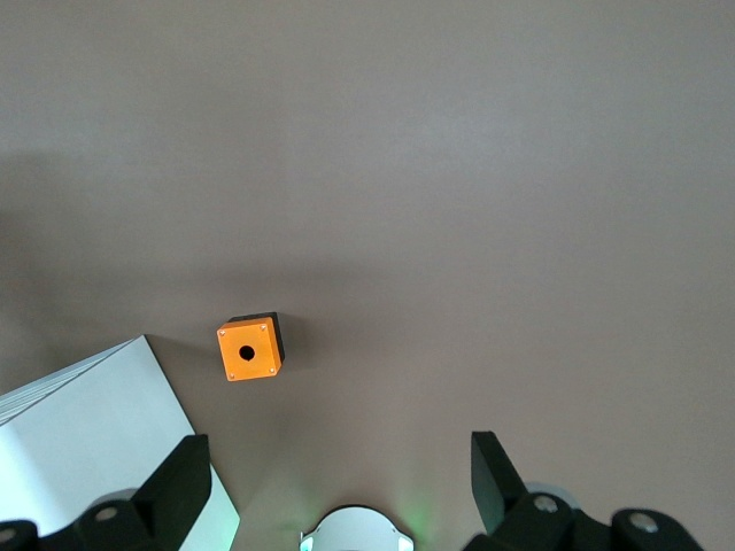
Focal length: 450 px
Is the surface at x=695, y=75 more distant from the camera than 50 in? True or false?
False.
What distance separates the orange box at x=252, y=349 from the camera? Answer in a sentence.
The orange box at x=252, y=349 sits 24.7 in from the camera.
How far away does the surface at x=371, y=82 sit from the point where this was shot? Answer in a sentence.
From where the picture was taken, the surface at x=371, y=82 is about 23.6 in away.
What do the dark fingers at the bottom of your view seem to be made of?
They seem to be made of black plastic with metal screws.
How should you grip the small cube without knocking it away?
Gently, by two opposite sides
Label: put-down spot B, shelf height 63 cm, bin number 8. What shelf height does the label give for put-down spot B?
63 cm
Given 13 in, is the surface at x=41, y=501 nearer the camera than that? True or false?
False.
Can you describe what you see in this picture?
An orange and black cube with a dark round hole sits on a plain grey-brown surface near a large white angular object, with black gripper fingers and a rounded white part along the bottom edge.
